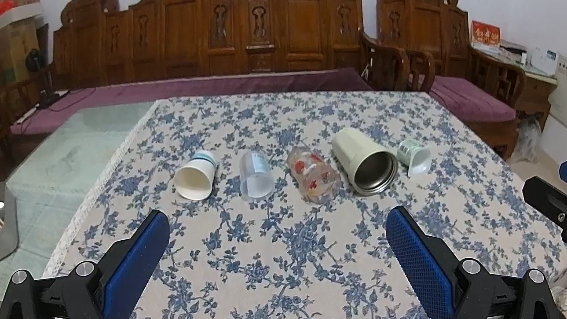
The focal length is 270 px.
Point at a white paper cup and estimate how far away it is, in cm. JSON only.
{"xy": [195, 177], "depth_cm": 44.9}
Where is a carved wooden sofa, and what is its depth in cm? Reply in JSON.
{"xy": [235, 42], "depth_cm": 146.1}
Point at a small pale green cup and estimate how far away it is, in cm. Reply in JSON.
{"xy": [413, 155], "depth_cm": 48.7}
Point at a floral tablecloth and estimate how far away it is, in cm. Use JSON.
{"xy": [279, 258], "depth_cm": 35.3}
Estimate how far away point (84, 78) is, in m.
1.477
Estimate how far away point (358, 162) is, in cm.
43.9
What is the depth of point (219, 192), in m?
0.485
